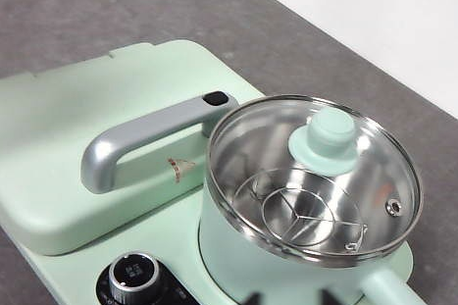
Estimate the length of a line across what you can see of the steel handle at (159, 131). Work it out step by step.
Physical size: about 13.2 cm
Opposite edges: (81, 175), (227, 94)
Size in pixels = sqrt((227 - 81)^2 + (175 - 94)^2) = 167 px
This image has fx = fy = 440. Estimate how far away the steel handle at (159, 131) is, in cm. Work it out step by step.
Distance from the camera = focal length * physical size / size in pixels = 440 * 13.2 / 167 = 34.8 cm
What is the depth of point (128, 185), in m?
0.336
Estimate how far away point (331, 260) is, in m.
0.268
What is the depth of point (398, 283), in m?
0.294
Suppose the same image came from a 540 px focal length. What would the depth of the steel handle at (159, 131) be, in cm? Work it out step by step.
Distance from the camera = focal length * physical size / size in pixels = 540 * 13.2 / 167 = 42.7 cm
